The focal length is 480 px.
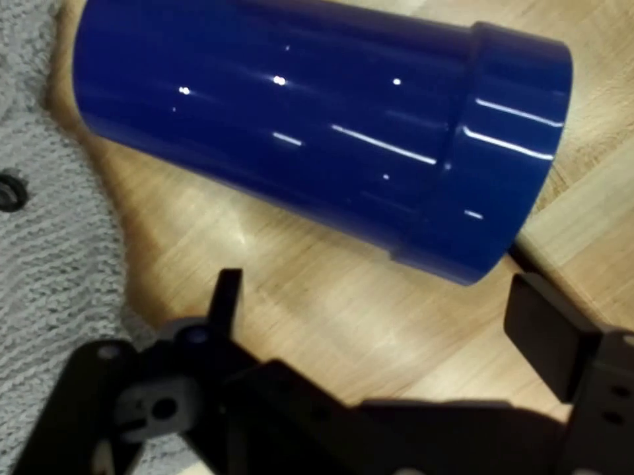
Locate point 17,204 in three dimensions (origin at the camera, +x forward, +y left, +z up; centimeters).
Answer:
(21.1, 13.5, 1.5)

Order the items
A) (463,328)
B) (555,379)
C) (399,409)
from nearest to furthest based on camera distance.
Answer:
(399,409), (555,379), (463,328)

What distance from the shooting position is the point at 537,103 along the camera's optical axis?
0.450 ft

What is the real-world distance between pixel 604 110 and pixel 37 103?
0.251 meters

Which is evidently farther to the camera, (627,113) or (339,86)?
(627,113)

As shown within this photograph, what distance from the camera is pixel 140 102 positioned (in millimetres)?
160

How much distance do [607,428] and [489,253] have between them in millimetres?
75

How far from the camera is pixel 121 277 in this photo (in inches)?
8.24

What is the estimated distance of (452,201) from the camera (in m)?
0.146

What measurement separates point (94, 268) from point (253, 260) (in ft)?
0.237

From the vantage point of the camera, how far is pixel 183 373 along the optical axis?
10.6 centimetres

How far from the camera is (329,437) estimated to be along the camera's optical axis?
3.02 inches

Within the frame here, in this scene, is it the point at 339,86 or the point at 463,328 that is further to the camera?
the point at 463,328

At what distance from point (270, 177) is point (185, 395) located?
7.9cm

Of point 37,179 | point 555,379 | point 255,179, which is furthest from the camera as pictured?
point 37,179

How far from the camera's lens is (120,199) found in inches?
9.11

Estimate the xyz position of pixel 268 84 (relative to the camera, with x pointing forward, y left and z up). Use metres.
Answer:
(0.148, 0.015, 0.047)

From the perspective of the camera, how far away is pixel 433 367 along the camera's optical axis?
24.4 centimetres

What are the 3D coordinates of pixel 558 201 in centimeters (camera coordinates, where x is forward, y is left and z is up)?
(22.9, -11.0, 1.7)

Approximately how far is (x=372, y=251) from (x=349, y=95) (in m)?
0.104

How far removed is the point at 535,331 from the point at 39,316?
0.203m

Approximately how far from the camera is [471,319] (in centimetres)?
23.9

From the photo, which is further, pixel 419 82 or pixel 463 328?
pixel 463 328
